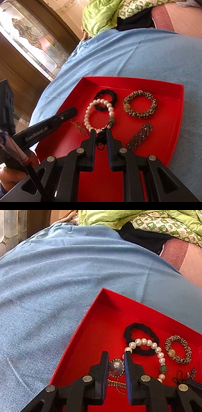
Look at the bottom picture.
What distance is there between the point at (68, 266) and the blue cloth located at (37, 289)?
Close to 0.094 metres.
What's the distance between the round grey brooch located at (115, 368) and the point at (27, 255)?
About 0.326 metres.
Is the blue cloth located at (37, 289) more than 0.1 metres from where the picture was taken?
Yes
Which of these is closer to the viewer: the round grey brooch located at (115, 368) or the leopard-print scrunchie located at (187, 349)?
The nearer one is the round grey brooch.
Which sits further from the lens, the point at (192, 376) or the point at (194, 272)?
My answer is the point at (194, 272).
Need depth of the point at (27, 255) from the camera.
0.254 metres from the camera.
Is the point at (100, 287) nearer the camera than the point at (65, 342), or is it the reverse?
The point at (65, 342) is closer to the camera.
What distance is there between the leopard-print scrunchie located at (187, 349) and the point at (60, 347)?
Estimated: 0.214 metres.
